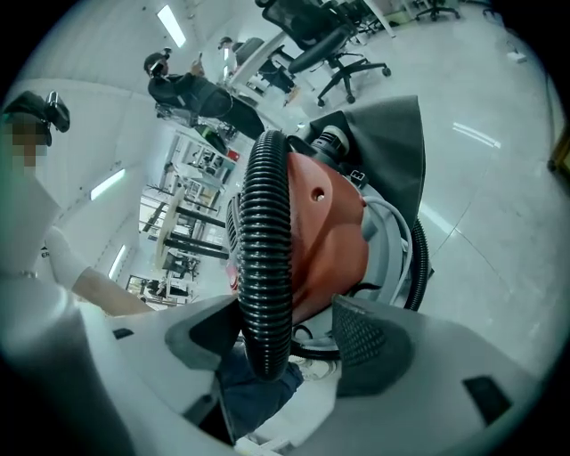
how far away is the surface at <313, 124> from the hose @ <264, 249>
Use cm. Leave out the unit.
25.0
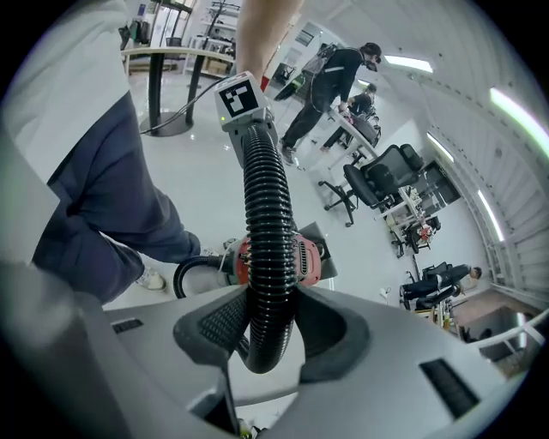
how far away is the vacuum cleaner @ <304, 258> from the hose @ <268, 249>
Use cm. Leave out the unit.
32.0
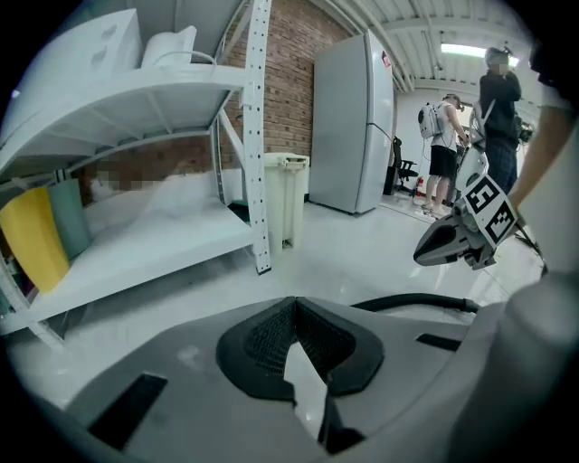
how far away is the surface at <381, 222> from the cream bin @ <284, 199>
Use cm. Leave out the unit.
84.3
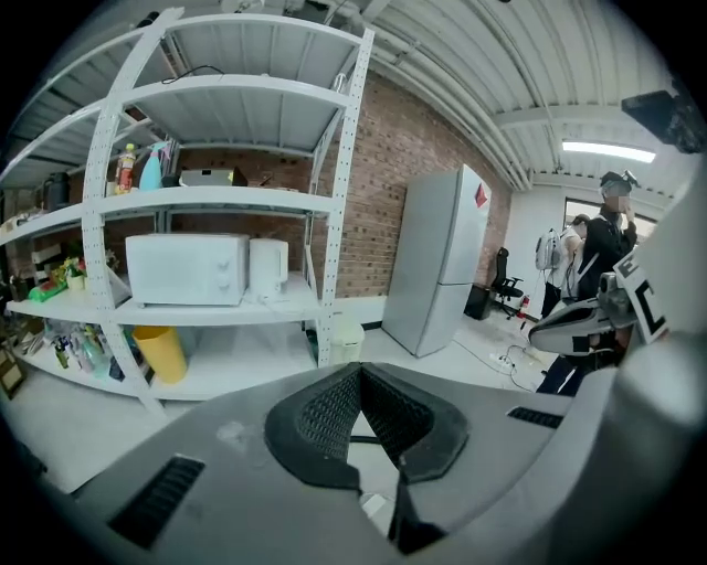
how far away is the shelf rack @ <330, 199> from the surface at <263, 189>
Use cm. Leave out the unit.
22.1
